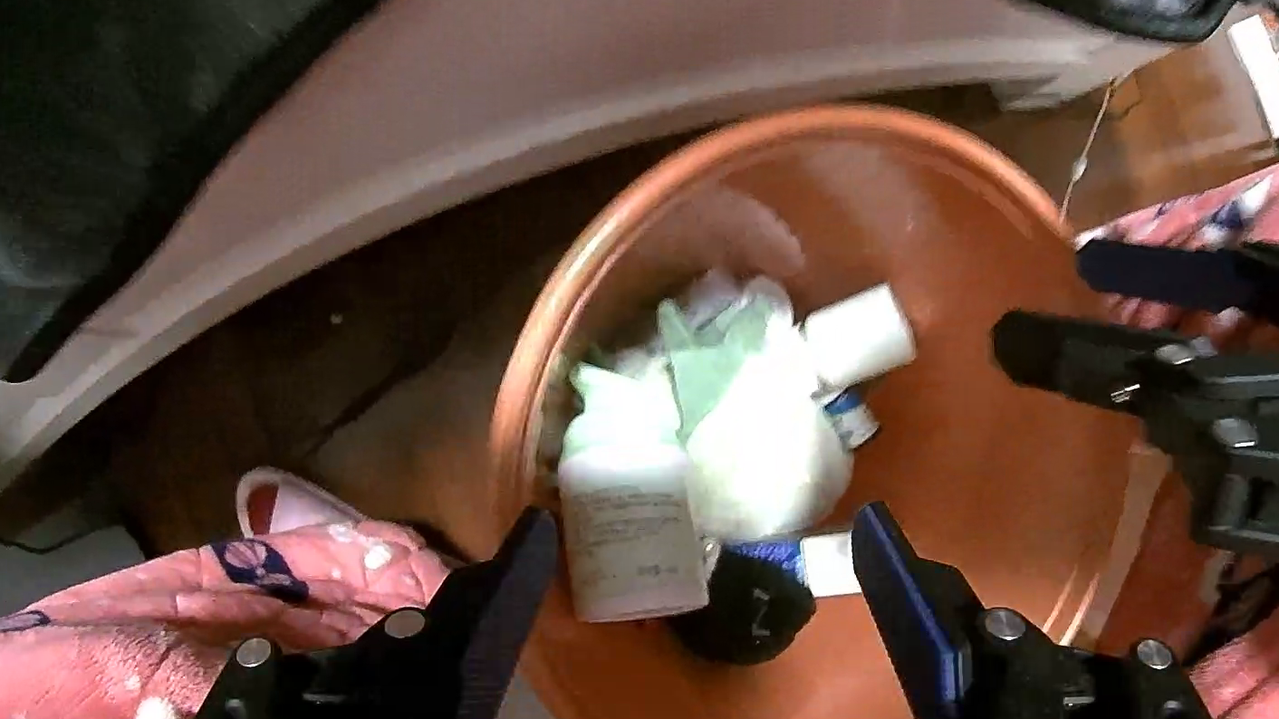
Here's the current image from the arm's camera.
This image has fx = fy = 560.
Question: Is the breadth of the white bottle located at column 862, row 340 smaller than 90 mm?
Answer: yep

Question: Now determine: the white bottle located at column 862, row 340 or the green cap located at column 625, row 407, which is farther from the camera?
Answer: white bottle

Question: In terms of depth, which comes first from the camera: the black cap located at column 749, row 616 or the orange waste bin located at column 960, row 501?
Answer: black cap

